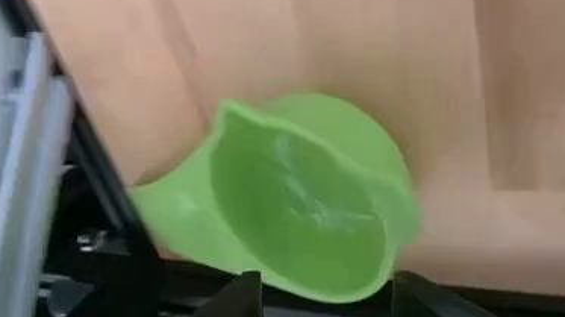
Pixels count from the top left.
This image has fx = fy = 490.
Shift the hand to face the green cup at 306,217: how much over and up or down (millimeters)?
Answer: 4 mm to the left, 0 mm up
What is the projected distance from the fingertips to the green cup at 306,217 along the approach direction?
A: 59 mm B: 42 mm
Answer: B
